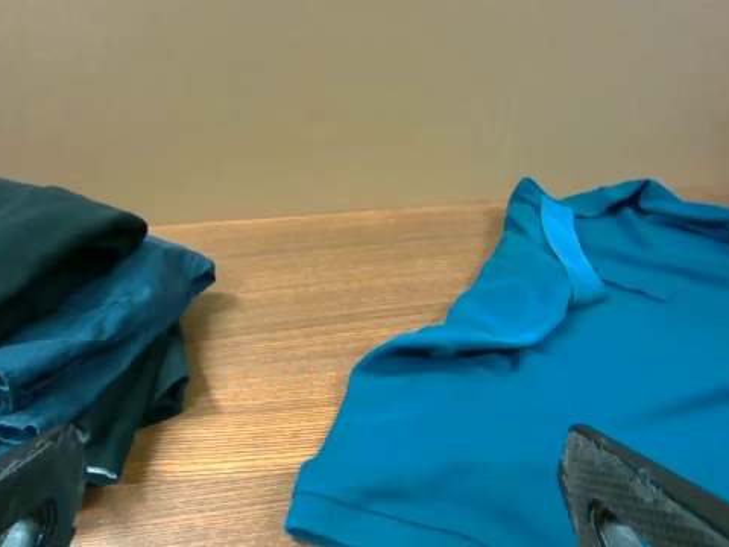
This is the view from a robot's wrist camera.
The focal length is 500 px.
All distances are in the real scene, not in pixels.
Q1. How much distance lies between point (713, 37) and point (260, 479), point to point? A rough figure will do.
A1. 65 centimetres

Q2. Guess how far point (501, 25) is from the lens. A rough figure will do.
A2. 53 centimetres

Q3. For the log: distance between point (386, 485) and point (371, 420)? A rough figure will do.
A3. 5 centimetres

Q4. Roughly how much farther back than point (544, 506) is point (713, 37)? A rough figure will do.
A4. 30 centimetres

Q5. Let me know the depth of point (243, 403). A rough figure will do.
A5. 34 centimetres

